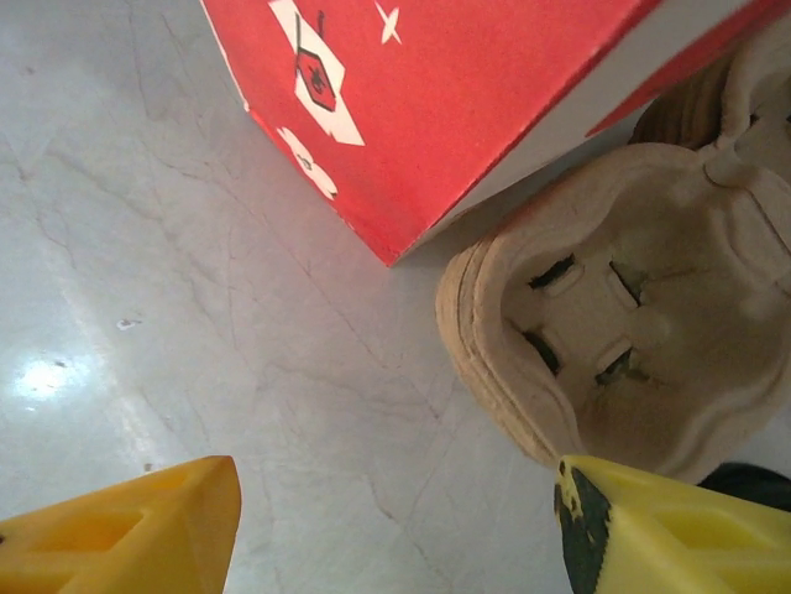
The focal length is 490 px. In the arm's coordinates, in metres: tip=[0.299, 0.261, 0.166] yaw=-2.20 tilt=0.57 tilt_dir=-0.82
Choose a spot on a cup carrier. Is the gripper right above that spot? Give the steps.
Cup carrier: pixel (606, 309)
Going straight down, the gripper lands at: (359, 400)
Gap right in the image ≈ 0.099 m
Gap up in the image ≈ 0.041 m
Image right, in the arm's axes = (cos(yaw), sin(yaw)) = (cos(-2.20), sin(-2.20)) = (-0.589, -0.808)
Image up, in the arm's axes = (-sin(yaw), cos(yaw)) = (0.808, -0.589)
Move = gap right · image right + gap up · image up = 0.099 · (-0.589, -0.808) + 0.041 · (0.808, -0.589) = (-0.025, -0.104) m
Target = tip + move = (0.299, 0.261) + (-0.025, -0.104) = (0.274, 0.157) m
Length of the move = √((-0.025)² + (-0.104)²) = 0.107 m
Lined up (within 0.02 m)? 0.107 ≥ 0.02, so no
